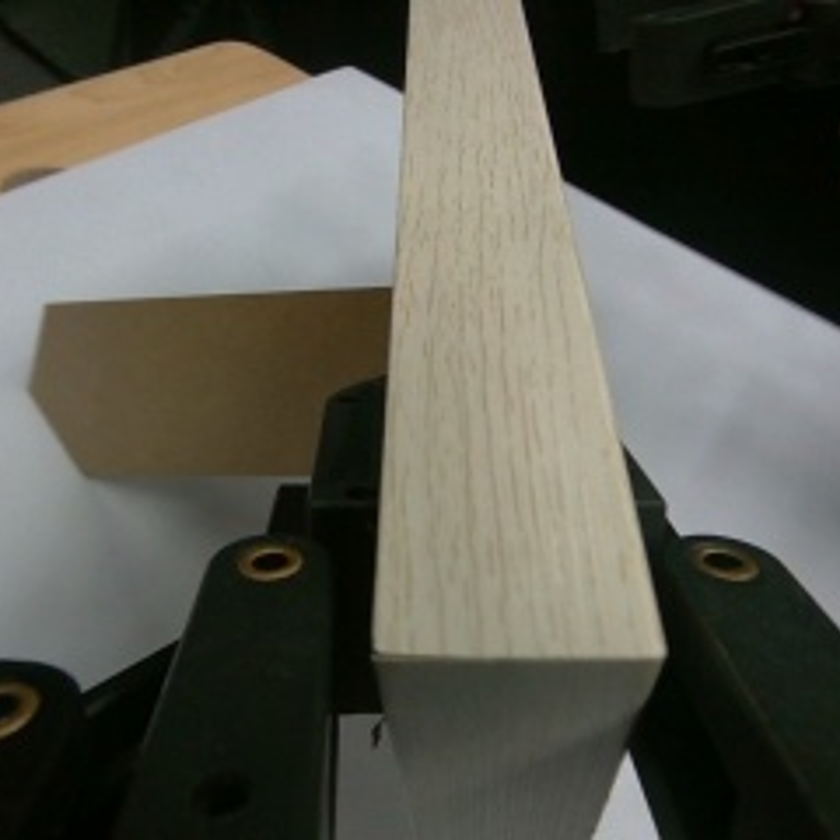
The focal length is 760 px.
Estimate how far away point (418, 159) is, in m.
0.115
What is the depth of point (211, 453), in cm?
24.1
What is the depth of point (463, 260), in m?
0.094
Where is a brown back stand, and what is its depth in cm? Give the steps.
Position in the image: (204, 372)
Endpoints: (209, 295), (217, 473)
Span in pixels = √((217 − 209)² + (473 − 295)²) = 178 px
Physical span ≈ 5.6 cm
Depth = focal length × physical span ÷ span in pixels = 760 × 5.6 ÷ 178 = 23.9 cm
